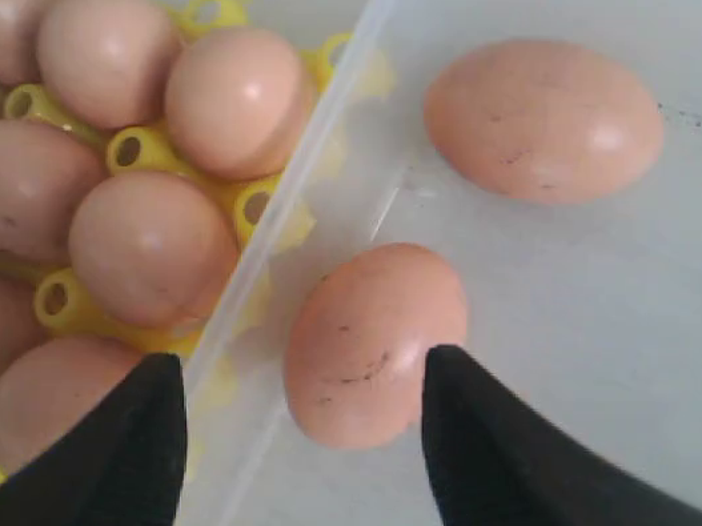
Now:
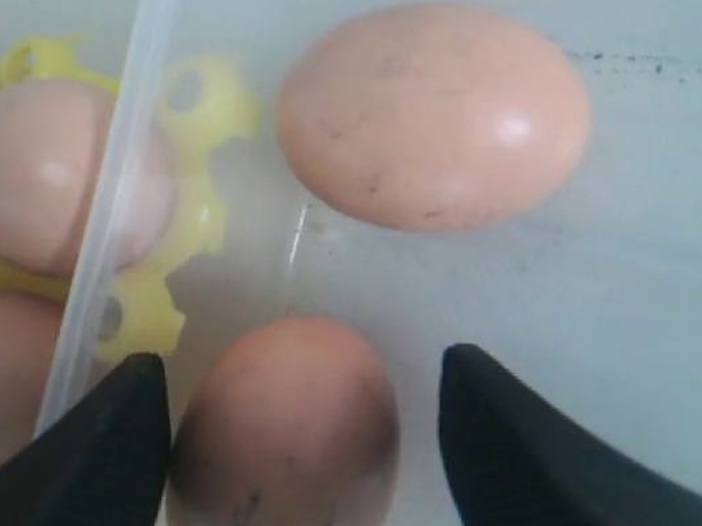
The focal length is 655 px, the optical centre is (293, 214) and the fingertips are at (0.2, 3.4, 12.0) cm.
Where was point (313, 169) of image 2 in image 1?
[458, 139]
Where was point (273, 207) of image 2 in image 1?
[380, 161]
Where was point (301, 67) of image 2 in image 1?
[460, 64]
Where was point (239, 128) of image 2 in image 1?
[380, 94]
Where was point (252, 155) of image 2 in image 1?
[378, 117]
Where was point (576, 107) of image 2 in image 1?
[656, 132]
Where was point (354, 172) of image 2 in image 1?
[499, 147]
